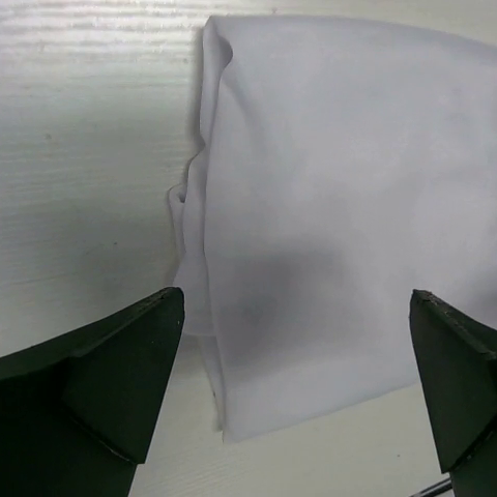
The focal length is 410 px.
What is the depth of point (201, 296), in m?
0.227
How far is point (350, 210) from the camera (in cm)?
24.7
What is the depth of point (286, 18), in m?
0.192
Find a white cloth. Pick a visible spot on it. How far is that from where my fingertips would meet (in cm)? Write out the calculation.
Where the fingertips would meet: at (294, 298), depth ≈ 14.9 cm
White cloth: at (377, 159), depth ≈ 24.2 cm
Ahead = object depth − fingertip depth = 24.2 − 14.9 = 9.3 cm
Right of the fingertips ≈ 4.6 cm
Down from the fingertips ≈ -7.2 cm
Total distance = √(ahead² + right² + down²) = √(9.3² + 4.6² + (-7.2)²) = 12.6 cm
